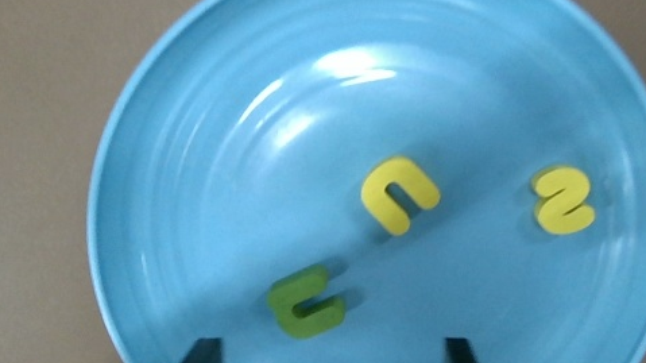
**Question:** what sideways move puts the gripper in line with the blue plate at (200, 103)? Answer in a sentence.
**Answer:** The left/right displacement of the blue plate at (200, 103) relative to the tool tip is 4.6 centimeters left.

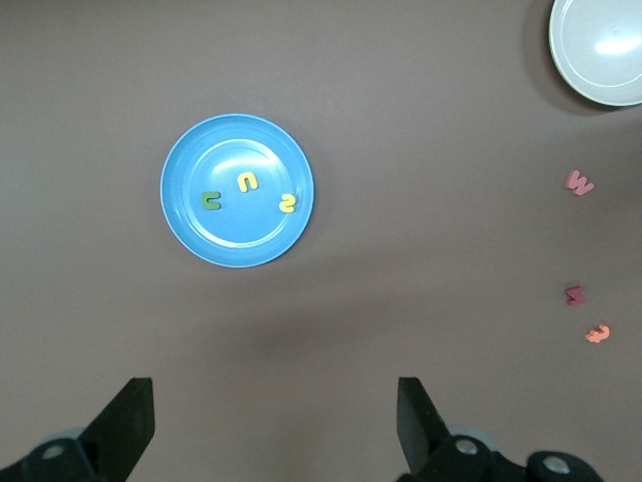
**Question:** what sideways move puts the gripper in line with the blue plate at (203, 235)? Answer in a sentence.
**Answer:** The left/right displacement of the blue plate at (203, 235) relative to the tool tip is 12.2 centimeters left.

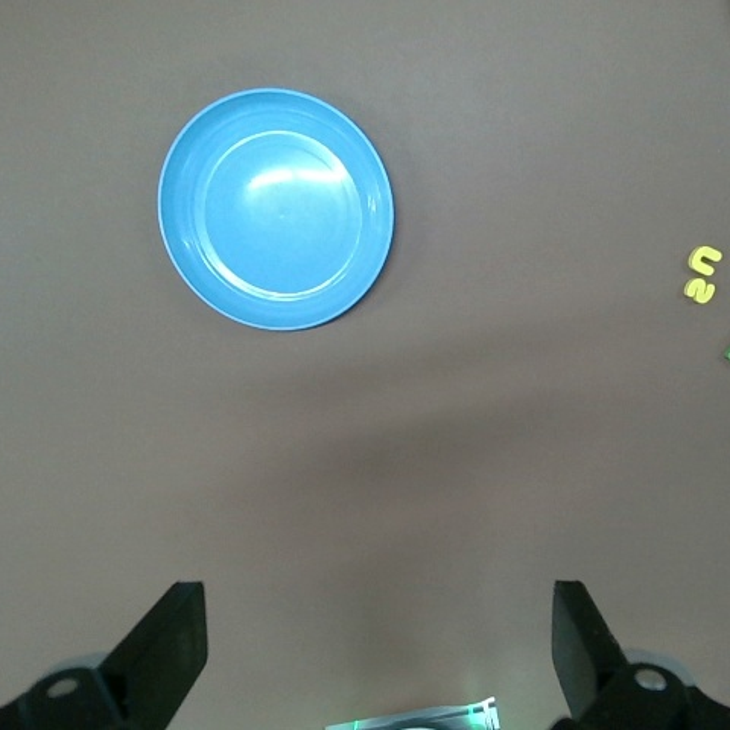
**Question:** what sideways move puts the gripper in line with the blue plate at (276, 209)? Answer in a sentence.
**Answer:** The left/right displacement of the blue plate at (276, 209) relative to the tool tip is 11.3 centimeters left.

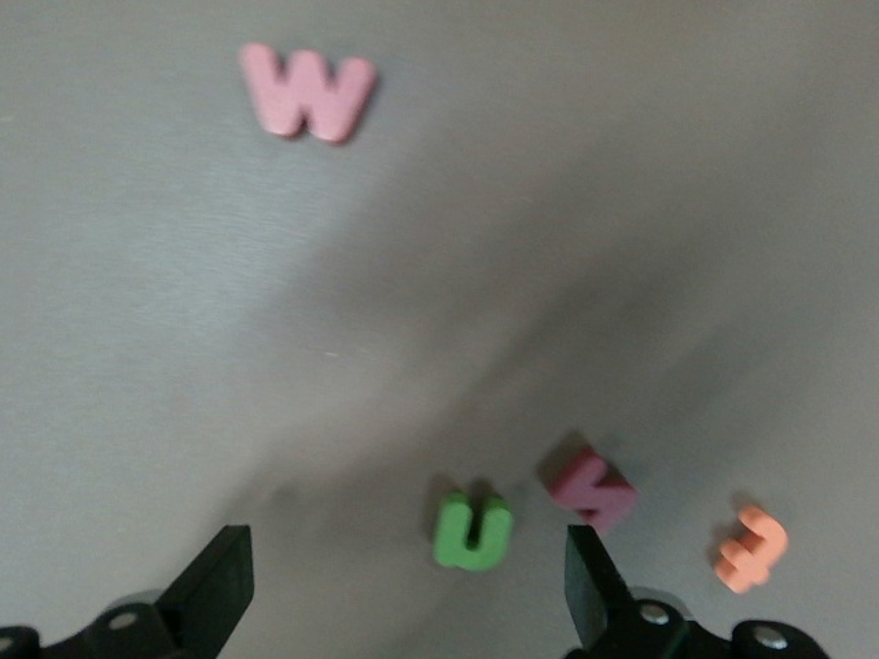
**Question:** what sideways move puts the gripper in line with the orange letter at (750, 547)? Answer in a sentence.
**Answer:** The left/right displacement of the orange letter at (750, 547) relative to the tool tip is 12.4 centimeters right.

